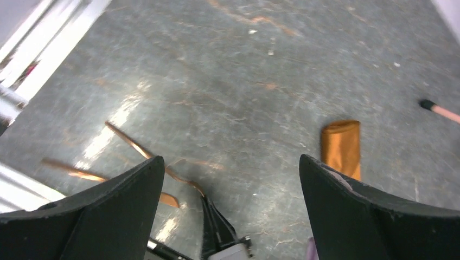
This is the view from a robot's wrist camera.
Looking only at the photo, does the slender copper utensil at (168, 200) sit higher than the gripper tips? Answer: No.
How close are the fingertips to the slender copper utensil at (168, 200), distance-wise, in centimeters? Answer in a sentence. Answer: That's about 28.5 centimeters.
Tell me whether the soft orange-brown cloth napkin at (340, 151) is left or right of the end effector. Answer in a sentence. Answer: The answer is right.
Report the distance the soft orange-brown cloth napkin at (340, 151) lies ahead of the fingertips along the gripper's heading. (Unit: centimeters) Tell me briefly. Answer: 17.1 centimeters.
